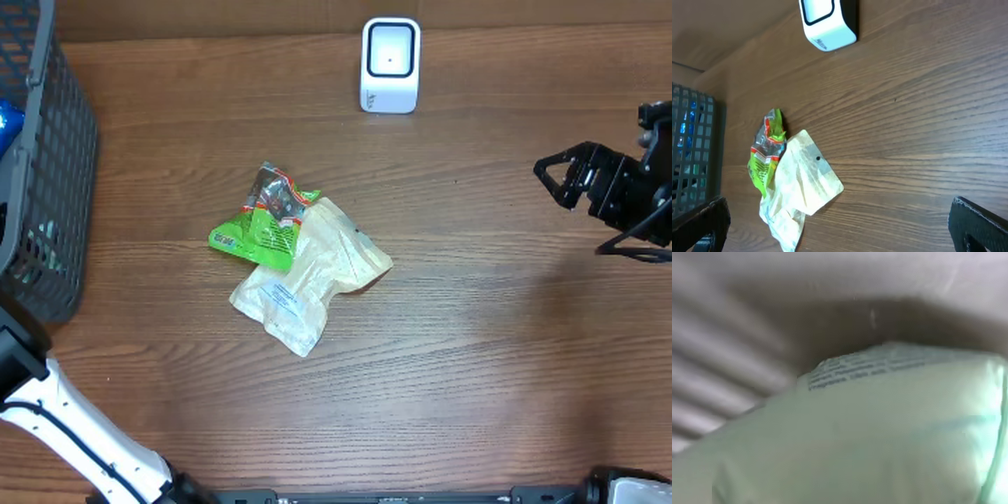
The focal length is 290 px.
> Determine the additional camera distance of the spot at pixel (x=680, y=436) over the spot at pixel (x=892, y=431). Use centimeters. Answer in a sentence.
I'd say 7.7cm.
> distance from camera to the pale green bag at (x=877, y=448)? Use centimeters. Answer in a sentence.
The camera is 7.7cm from the pale green bag at (x=877, y=448).
> How far back from the lens is the spot at pixel (x=778, y=341)? Use centimeters. Answer in a sentence.
It's 12.6cm away.
